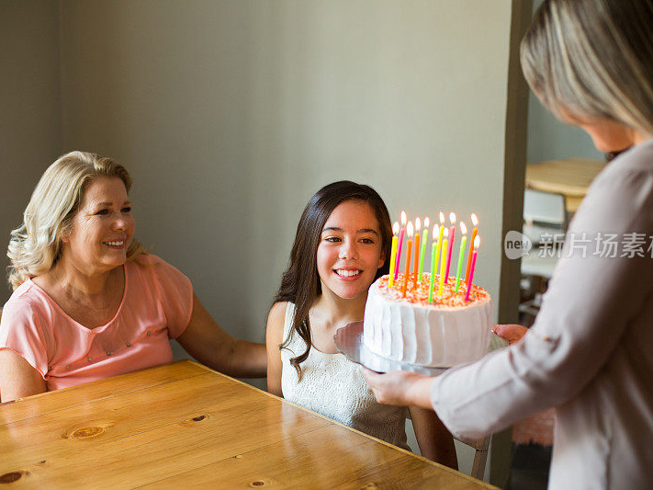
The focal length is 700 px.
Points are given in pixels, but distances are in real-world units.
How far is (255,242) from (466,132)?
1069mm

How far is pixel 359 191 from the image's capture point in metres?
1.91

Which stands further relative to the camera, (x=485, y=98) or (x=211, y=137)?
(x=211, y=137)

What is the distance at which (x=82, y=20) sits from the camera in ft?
10.8

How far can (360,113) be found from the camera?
2590 millimetres

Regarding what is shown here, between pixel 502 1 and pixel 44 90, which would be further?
pixel 44 90

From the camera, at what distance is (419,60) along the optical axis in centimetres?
240

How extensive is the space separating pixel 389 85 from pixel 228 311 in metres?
1.25

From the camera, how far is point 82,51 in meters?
3.31

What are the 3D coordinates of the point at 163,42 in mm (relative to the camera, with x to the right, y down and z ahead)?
(-713, -881, 3058)

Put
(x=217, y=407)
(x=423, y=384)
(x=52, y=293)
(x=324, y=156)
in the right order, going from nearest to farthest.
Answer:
(x=423, y=384) → (x=217, y=407) → (x=52, y=293) → (x=324, y=156)

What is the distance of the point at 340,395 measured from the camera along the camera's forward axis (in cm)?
186

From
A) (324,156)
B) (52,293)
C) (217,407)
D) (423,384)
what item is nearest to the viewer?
(423,384)

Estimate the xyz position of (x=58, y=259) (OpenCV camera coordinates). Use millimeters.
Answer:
(-820, 45, 2152)

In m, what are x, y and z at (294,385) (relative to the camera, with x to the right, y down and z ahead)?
(-0.09, 0.39, 1.93)

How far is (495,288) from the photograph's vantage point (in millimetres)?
2327

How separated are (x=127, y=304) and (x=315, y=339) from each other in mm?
637

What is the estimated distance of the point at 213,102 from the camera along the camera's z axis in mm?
2975

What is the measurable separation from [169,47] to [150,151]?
48cm

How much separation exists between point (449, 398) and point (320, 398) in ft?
2.83

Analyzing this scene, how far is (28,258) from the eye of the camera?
214 centimetres

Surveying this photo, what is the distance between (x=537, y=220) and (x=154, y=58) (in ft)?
6.33

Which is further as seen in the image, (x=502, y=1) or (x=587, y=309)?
(x=502, y=1)
